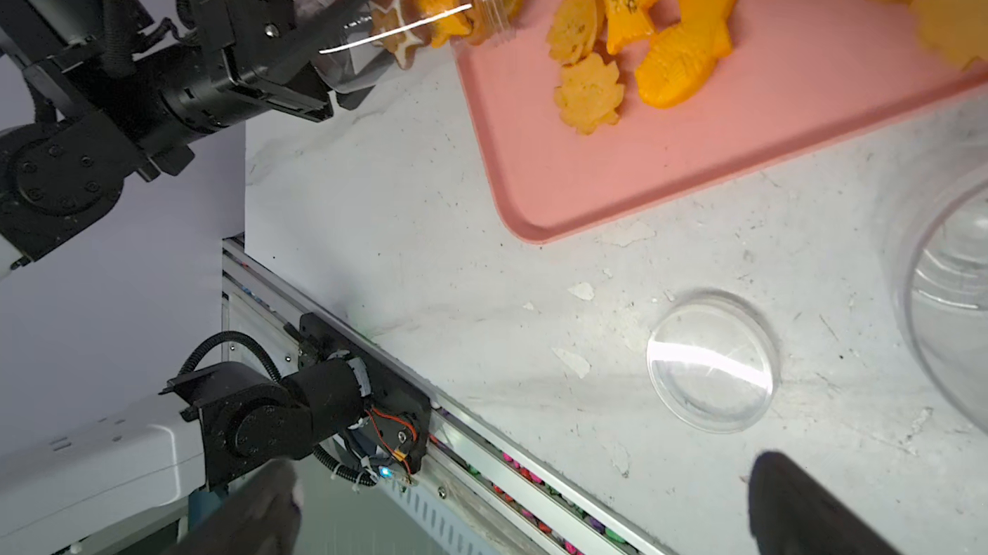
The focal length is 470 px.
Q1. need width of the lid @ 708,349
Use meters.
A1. 0.072 meters.

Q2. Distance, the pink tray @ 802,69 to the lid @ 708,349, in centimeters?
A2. 14.2 centimeters.

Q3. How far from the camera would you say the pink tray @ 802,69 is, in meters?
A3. 0.219 meters.

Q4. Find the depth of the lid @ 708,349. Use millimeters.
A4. 261 millimeters.

